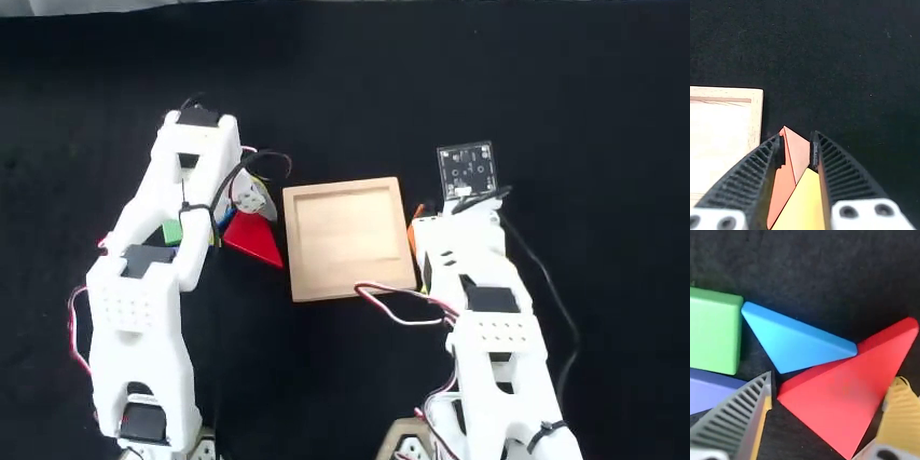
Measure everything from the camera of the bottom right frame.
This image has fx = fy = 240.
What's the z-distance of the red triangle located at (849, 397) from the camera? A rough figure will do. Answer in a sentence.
The z-distance from the camera to the red triangle located at (849, 397) is 12 cm.
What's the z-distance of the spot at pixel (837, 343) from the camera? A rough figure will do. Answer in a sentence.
The z-distance from the camera to the spot at pixel (837, 343) is 10 cm.
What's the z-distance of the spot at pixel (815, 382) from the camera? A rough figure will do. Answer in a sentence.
The z-distance from the camera to the spot at pixel (815, 382) is 11 cm.
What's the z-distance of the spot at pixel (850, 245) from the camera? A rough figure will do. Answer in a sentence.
The z-distance from the camera to the spot at pixel (850, 245) is 8 cm.
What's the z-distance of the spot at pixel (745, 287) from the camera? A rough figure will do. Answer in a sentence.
The z-distance from the camera to the spot at pixel (745, 287) is 9 cm.
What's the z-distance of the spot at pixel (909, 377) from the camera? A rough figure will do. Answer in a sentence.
The z-distance from the camera to the spot at pixel (909, 377) is 12 cm.
